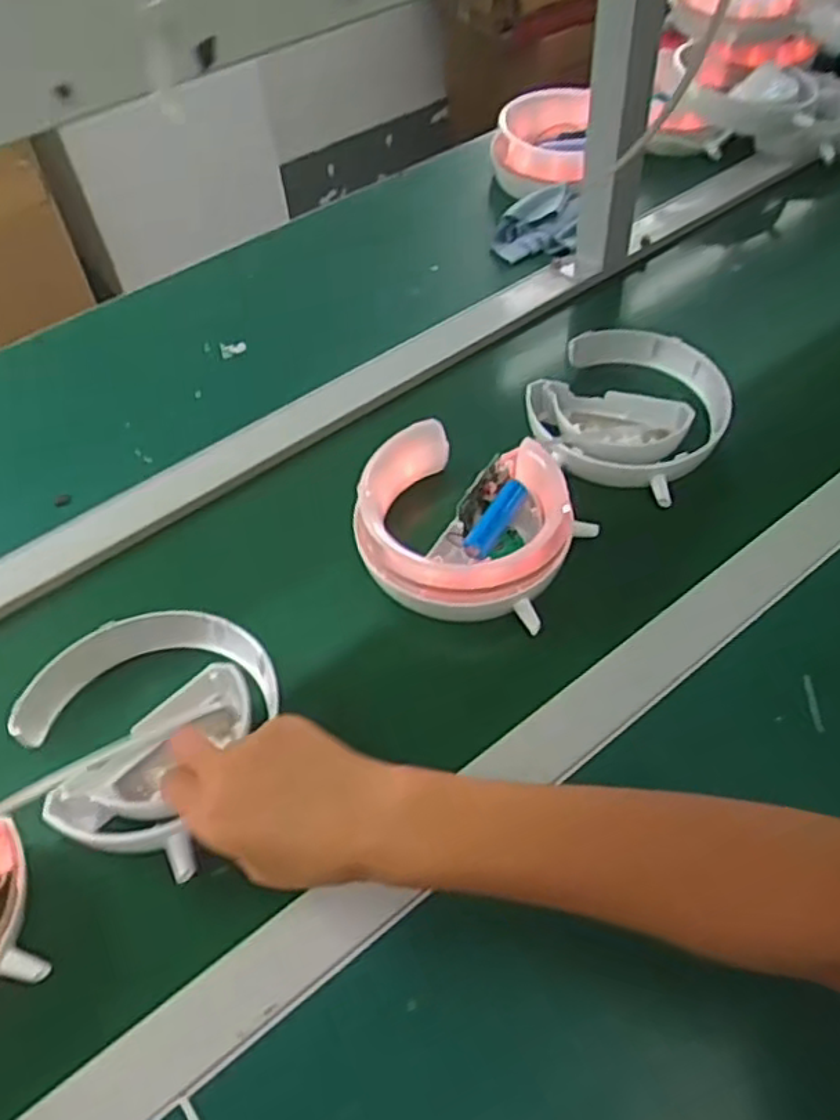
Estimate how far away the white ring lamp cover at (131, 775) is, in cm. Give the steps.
Edges: (200, 611), (80, 844)
Real span: about 16.1 cm
Apparent span = sqrt((200 - 80)^2 + (844 - 611)^2) = 262 px
Focal length: about 830 px
Distance from the camera = focal length * real span / apparent span = 830 * 16.1 / 262 = 51.0 cm
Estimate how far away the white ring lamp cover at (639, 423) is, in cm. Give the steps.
Edges: (568, 342), (711, 454)
Real span: about 14.7 cm
Apparent span = sqrt((711 - 568)^2 + (454 - 342)^2) = 182 px
Distance from the camera = focal length * real span / apparent span = 830 * 14.7 / 182 = 67.0 cm
